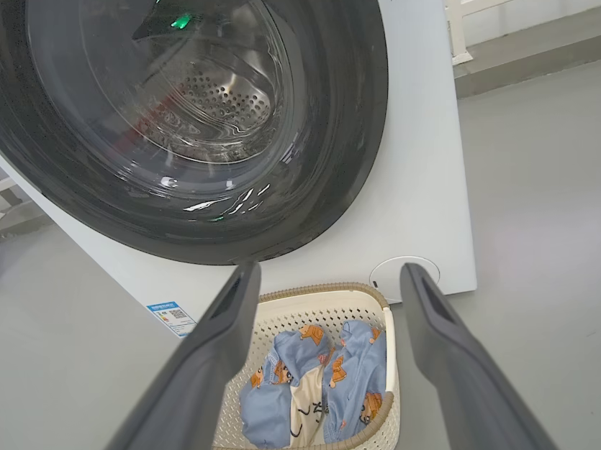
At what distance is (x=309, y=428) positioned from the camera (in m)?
0.480

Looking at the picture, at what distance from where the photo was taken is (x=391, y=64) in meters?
0.348

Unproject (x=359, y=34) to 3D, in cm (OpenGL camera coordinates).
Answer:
(5.0, 16.2, -29.6)

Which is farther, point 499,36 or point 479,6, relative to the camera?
point 499,36

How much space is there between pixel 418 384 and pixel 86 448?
1.912ft

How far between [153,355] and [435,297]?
0.784 meters

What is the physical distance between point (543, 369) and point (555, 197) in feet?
1.156

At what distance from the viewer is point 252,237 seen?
18.72 inches

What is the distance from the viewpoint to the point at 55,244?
57.83 inches

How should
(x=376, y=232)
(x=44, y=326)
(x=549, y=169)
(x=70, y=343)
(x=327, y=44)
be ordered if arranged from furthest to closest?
(x=44, y=326), (x=70, y=343), (x=549, y=169), (x=376, y=232), (x=327, y=44)

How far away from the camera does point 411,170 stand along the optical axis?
42.3 cm

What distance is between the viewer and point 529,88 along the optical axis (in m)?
0.969

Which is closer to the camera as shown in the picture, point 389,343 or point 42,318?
point 389,343

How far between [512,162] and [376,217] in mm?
487

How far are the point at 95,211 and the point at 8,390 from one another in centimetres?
69.6

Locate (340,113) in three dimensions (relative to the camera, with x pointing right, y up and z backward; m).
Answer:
(0.040, 0.111, -0.353)

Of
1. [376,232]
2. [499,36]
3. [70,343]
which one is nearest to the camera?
[376,232]

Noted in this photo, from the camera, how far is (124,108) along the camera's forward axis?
463 mm

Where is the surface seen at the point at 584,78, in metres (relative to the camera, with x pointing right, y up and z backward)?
(0.771, 0.397, -0.900)

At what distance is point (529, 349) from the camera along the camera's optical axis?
1.554 ft

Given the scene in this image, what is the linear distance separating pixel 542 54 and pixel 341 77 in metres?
0.966

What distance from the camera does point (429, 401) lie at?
478mm
